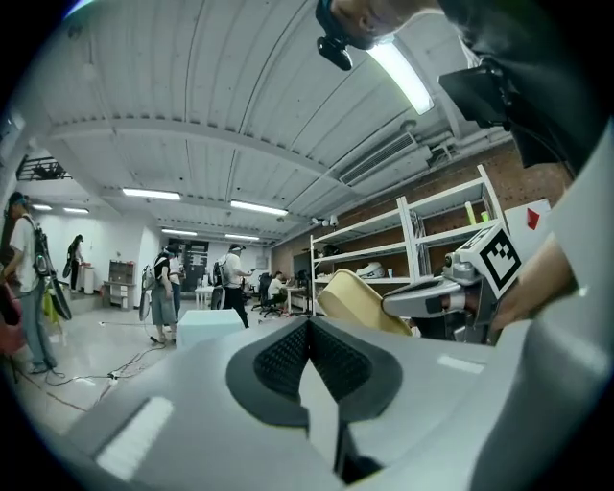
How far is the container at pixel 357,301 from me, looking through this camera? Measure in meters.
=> Approximately 0.21 meters.
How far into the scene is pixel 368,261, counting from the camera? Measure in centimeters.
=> Approximately 268 centimeters.
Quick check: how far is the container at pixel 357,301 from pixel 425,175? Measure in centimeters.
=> Approximately 276 centimeters.
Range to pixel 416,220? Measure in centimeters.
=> Approximately 189 centimeters.
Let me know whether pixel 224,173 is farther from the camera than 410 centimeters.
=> No.
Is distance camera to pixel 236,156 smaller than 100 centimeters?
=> No.
